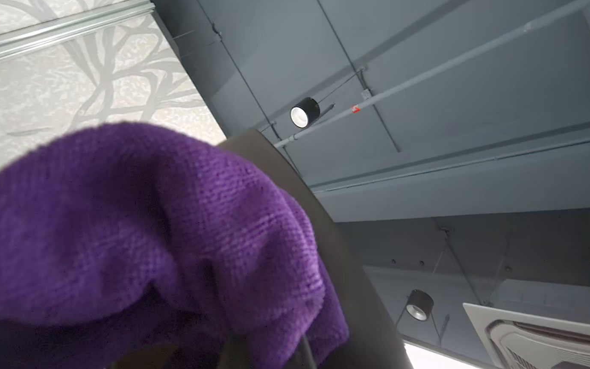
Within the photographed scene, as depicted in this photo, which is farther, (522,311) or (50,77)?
(522,311)

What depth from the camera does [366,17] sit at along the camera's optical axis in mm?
2305

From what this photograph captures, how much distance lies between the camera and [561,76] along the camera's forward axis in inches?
65.54

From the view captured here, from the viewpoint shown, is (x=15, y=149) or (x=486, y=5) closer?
(x=15, y=149)

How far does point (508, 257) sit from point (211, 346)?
3.248 m

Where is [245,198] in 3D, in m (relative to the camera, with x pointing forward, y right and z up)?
(0.071, -0.013, -0.003)

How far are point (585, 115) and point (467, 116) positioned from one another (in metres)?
0.555

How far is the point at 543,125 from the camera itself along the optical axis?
1.832 m

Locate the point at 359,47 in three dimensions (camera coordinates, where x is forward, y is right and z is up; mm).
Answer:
(2478, 554, 1118)

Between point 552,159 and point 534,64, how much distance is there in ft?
1.661

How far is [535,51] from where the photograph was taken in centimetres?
167.7

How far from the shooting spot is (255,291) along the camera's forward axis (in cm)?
6.9

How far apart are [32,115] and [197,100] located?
361 millimetres

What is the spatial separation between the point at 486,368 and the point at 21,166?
82.0 cm

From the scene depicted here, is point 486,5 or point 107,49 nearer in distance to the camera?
point 107,49

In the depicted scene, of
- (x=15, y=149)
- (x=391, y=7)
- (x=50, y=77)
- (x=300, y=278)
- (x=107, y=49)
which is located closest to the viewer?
(x=300, y=278)

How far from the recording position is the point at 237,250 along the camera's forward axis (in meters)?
0.067

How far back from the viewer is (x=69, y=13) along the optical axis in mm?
550

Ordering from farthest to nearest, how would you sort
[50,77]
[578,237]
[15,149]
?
[578,237] > [50,77] > [15,149]

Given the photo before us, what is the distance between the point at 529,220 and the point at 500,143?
2.628 feet

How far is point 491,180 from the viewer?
2.024 meters

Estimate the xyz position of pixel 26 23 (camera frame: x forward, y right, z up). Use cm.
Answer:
(49.9, -54.0, 30.2)

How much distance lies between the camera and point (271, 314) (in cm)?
6.9
